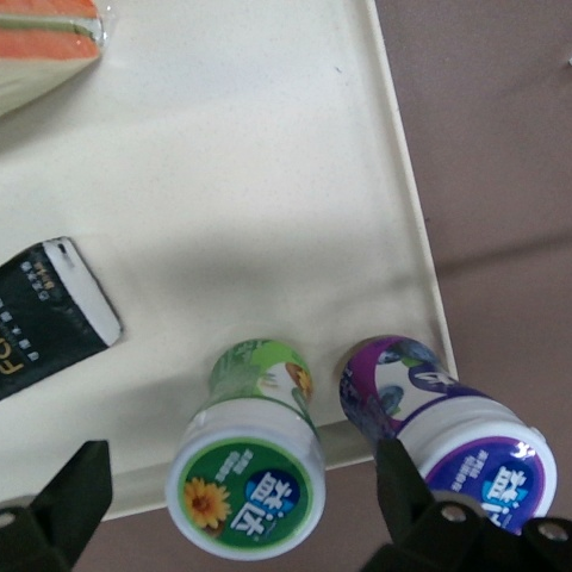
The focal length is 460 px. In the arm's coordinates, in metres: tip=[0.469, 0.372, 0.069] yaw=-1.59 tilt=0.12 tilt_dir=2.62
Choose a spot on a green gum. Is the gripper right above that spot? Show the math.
Green gum: pixel (249, 478)
Where the gripper would land: (248, 444)
Gap right in the image ~ 0.001 m
Gap up in the image ~ -0.009 m
Image right, in the arm's axes = (cos(yaw), sin(yaw)) = (cos(-1.59), sin(-1.59)) = (-0.019, -1.000)
Image up, in the arm's axes = (-sin(yaw), cos(yaw)) = (1.000, -0.019)
Move = gap right * image right + gap up * image up = 0.001 * (-0.019, -1.000) + (-0.009) * (1.000, -0.019) = (-0.009, -0.001) m
New position = tip + move = (0.469, 0.372) + (-0.009, -0.001) = (0.460, 0.371) m
Distance to move = sqrt((-0.009)**2 + (-0.001)**2) = 0.009 m
Lined up (within 0.02 m)? 0.009 < 0.02, so yes
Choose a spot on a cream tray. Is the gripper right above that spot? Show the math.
Cream tray: pixel (249, 179)
Where the gripper would land: (248, 444)
Gap right in the image ~ -0.007 m
Gap up in the image ~ 0.087 m
Image right, in the arm's axes = (cos(yaw), sin(yaw)) = (cos(-1.59), sin(-1.59)) = (-0.019, -1.000)
Image up, in the arm's axes = (-sin(yaw), cos(yaw)) = (1.000, -0.019)
Move = gap right * image right + gap up * image up = -0.007 * (-0.019, -1.000) + 0.087 * (1.000, -0.019) = (0.087, 0.005) m
New position = tip + move = (0.469, 0.372) + (0.087, 0.005) = (0.556, 0.377) m
Distance to move = sqrt(0.087**2 + 0.005**2) = 0.087 m
Lined up (within 0.02 m)? 0.087 >= 0.02, so no
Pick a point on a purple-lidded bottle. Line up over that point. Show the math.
Purple-lidded bottle: pixel (451, 442)
Where the gripper would land: (248, 444)
Gap right in the image ~ 0.062 m
Gap up in the image ~ 0.011 m
Image right, in the arm's axes = (cos(yaw), sin(yaw)) = (cos(-1.59), sin(-1.59)) = (-0.019, -1.000)
Image up, in the arm's axes = (-sin(yaw), cos(yaw)) = (1.000, -0.019)
Move = gap right * image right + gap up * image up = 0.062 * (-0.019, -1.000) + 0.011 * (1.000, -0.019) = (0.010, -0.062) m
New position = tip + move = (0.469, 0.372) + (0.010, -0.062) = (0.479, 0.310) m
Distance to move = sqrt(0.010**2 + (-0.062)**2) = 0.063 m
Already lined up (within 0.02 m)? 0.063 >= 0.02, so no
